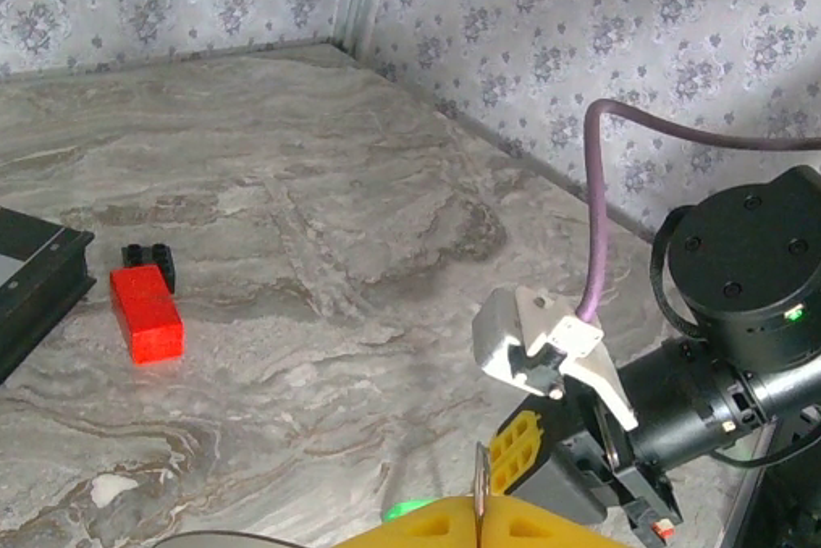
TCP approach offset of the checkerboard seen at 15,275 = 26.4 cm
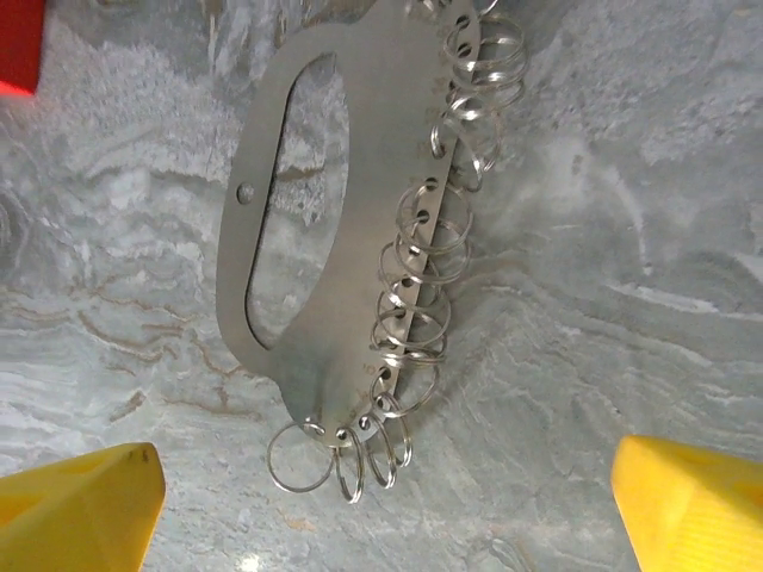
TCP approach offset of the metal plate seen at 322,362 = 6.4 cm
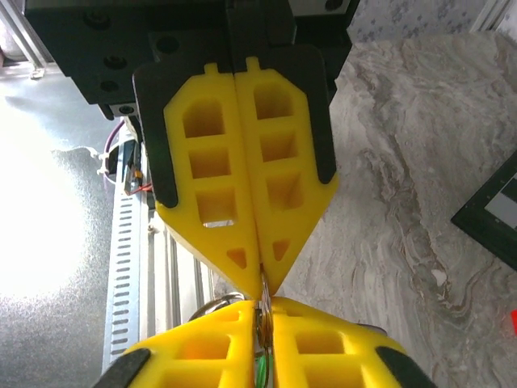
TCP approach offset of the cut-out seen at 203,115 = 1.8 cm
